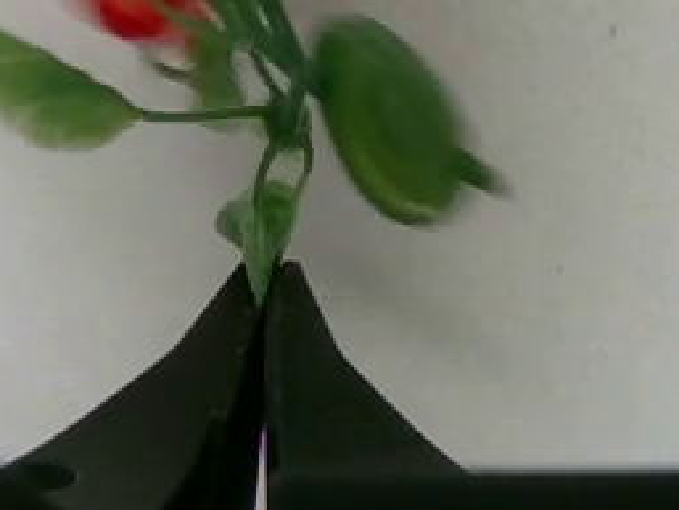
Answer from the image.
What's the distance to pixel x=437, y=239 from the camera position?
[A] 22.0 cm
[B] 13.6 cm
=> A
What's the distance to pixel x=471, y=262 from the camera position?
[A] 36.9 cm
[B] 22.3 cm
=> B
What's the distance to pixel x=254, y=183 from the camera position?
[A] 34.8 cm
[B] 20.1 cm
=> B
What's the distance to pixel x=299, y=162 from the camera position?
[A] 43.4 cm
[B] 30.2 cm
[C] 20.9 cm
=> C
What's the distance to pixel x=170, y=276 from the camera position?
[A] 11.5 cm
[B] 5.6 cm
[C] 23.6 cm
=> C
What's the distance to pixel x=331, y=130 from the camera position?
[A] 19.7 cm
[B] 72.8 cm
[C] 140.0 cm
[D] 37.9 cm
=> A
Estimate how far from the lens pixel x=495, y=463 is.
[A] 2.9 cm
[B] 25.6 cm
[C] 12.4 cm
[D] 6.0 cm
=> B
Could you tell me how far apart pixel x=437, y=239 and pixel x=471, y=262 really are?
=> 0.9 cm.
